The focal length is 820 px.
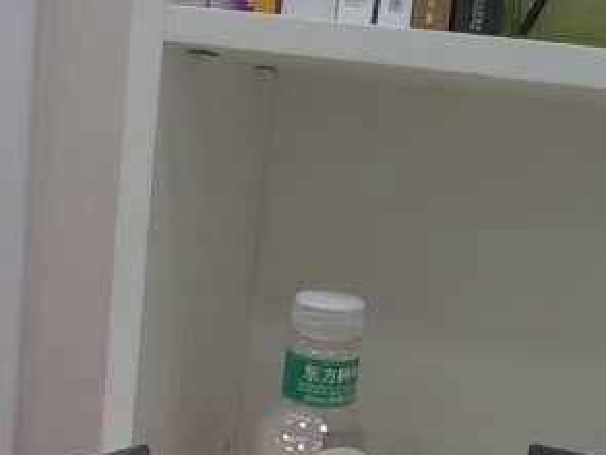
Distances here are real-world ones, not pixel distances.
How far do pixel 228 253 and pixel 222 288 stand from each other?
0.082 feet

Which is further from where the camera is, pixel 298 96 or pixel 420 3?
pixel 298 96

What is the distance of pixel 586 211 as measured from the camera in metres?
0.604

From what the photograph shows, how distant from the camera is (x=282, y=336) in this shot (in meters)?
0.660

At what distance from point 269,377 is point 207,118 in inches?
10.25

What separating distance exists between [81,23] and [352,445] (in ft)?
1.394

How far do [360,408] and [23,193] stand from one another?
1.101 ft

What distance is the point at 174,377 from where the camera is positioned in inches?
19.35

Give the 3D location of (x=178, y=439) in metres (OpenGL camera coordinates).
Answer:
(-0.080, -0.137, -0.518)

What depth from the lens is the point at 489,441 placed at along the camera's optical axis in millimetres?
638

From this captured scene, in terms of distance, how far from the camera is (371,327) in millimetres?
645

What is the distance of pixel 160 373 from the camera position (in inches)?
18.31

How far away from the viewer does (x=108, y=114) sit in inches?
26.66

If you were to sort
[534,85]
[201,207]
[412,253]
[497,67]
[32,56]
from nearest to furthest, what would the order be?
[497,67]
[534,85]
[201,207]
[412,253]
[32,56]

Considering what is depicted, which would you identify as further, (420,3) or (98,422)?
(98,422)

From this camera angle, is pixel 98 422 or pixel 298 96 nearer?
pixel 298 96

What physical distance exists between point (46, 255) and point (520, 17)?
43.9 centimetres

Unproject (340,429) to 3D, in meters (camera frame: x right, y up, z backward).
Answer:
(0.020, -0.109, -0.434)

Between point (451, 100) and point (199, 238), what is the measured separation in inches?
9.08

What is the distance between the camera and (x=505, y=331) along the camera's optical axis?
0.626 meters

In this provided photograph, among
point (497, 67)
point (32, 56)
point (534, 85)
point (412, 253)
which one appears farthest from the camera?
point (32, 56)

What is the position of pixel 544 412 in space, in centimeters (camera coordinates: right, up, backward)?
(18.8, -14.4, -62.7)

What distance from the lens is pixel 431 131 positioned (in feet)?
2.029
